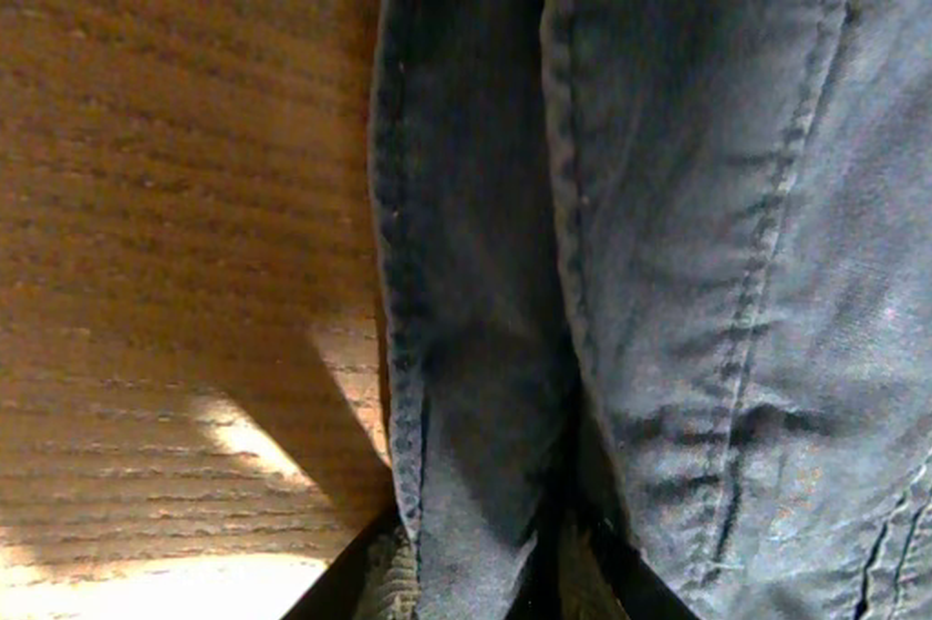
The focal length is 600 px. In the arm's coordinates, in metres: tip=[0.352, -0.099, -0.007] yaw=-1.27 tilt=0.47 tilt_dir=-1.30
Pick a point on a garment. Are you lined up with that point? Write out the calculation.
Garment: pixel (717, 192)
Going straight down, the gripper lands at: (478, 539)
Gap right in the image ≈ 0.035 m
Gap up in the image ≈ 0.054 m
Image right, in the arm's axes = (cos(yaw), sin(yaw)) = (cos(-1.27), sin(-1.27)) = (0.296, -0.955)
Image up, in the arm's axes = (-sin(yaw), cos(yaw)) = (0.955, 0.296)
Move = gap right × image right + gap up × image up = 0.035 × (0.296, -0.955) + 0.054 × (0.955, 0.296) = (0.062, -0.017) m
New position = tip + move = (0.352, -0.099) + (0.062, -0.017) = (0.414, -0.116) m
Distance to move = √(0.062² + (-0.017)²) = 0.064 m
Lined up (within 0.02 m)? 0.064 ≥ 0.02, so no
